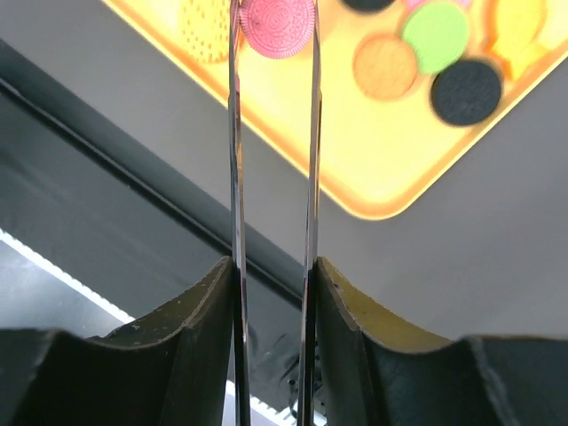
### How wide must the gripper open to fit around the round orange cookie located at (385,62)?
4.3 cm

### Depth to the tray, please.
26.8 cm

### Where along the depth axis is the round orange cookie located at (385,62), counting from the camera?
23.7 cm

